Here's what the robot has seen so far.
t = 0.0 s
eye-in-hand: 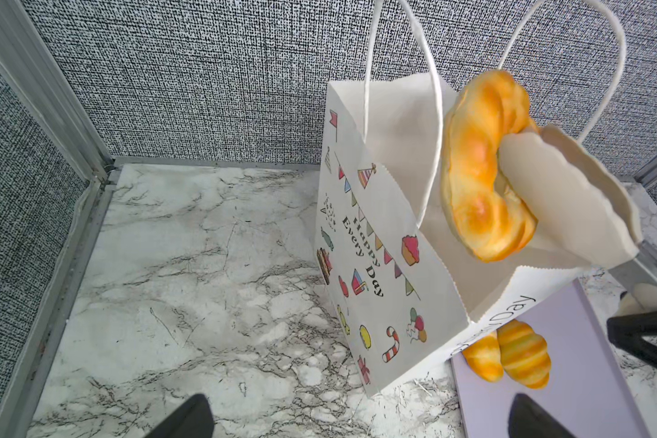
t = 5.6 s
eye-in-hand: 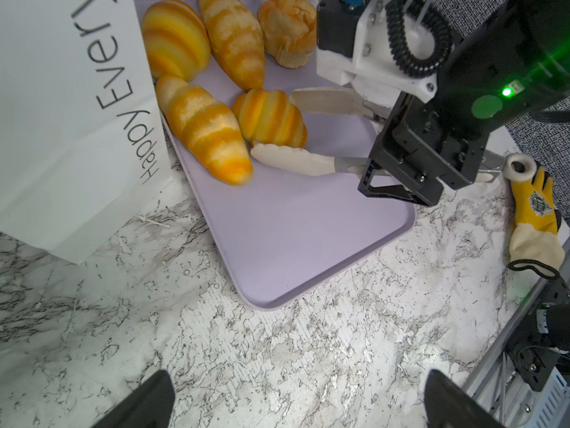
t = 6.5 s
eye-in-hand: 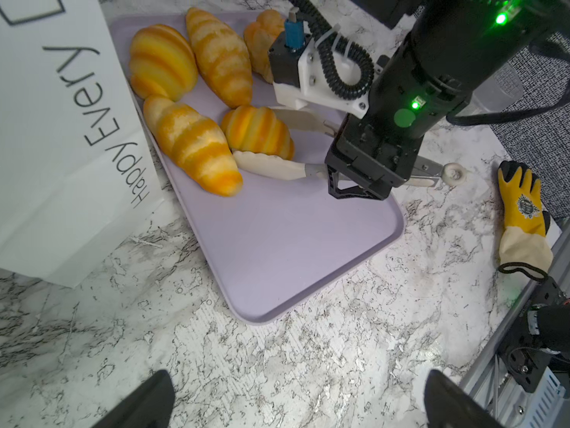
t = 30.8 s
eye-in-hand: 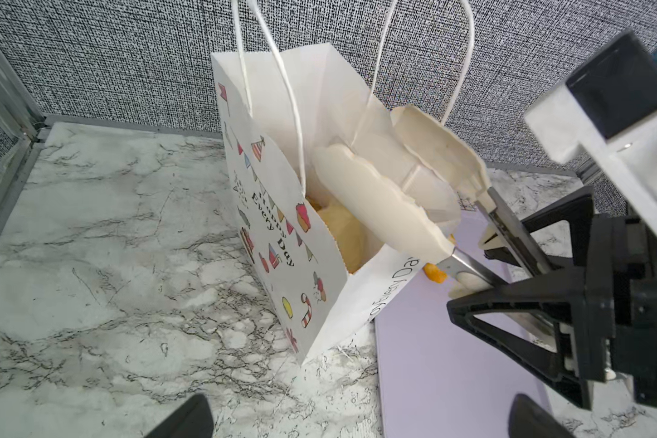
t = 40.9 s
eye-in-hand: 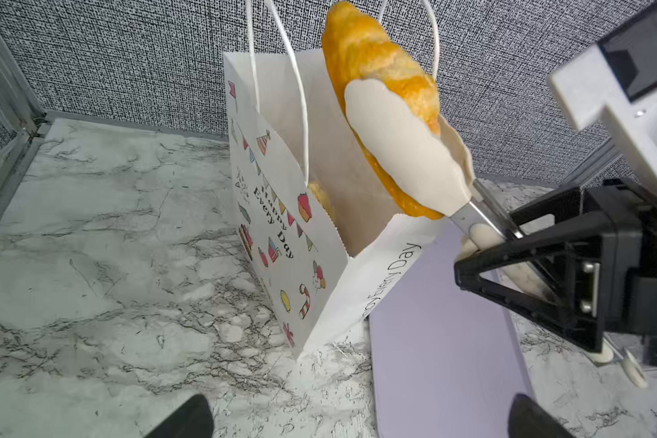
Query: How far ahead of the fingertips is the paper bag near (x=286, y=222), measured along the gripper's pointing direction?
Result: 193 mm.
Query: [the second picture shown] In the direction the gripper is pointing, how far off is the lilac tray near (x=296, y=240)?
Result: 203 mm.
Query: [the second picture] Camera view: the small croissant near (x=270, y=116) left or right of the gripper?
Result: Left.
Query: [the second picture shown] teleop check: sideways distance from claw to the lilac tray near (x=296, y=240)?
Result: Right 4 mm.
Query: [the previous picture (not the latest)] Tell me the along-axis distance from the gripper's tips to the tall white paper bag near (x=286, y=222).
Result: 164 mm.
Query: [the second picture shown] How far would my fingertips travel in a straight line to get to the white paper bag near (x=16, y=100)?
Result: 154 mm.
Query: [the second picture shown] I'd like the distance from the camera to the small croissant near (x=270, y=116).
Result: 279 mm.
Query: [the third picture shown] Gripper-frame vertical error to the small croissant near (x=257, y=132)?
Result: Up 56 mm.
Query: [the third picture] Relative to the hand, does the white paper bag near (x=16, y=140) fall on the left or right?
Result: Left.
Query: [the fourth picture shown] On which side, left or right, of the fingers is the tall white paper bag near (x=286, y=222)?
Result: Left.
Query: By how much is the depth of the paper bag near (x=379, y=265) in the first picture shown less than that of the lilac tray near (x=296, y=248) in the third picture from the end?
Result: 60 mm.
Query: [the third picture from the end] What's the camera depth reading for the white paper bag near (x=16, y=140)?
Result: 115 mm.
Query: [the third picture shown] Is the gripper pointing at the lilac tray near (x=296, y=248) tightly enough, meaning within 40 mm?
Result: No.
